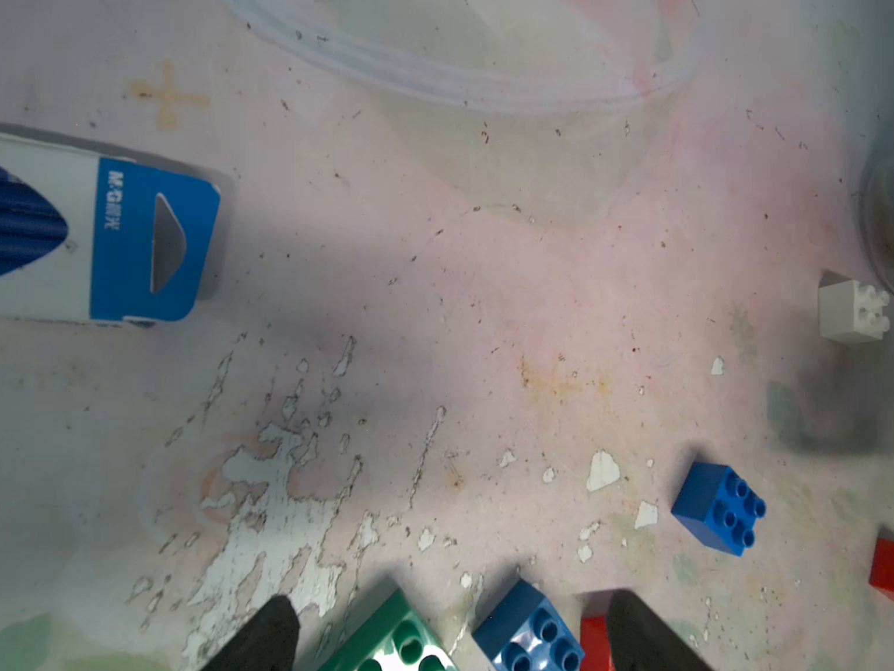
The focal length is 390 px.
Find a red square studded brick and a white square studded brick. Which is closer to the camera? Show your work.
Red square studded brick: pixel (592, 660), depth ≈ 17.4 cm
White square studded brick: pixel (852, 309), depth ≈ 25.0 cm
Comparison: 17.4 < 25.0
Closer: red square studded brick
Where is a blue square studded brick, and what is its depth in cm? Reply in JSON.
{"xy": [529, 643], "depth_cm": 15.2}
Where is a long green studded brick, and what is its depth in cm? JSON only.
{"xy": [387, 656], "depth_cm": 13.6}
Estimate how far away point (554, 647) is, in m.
0.155
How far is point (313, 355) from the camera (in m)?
0.150
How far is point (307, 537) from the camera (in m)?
0.146
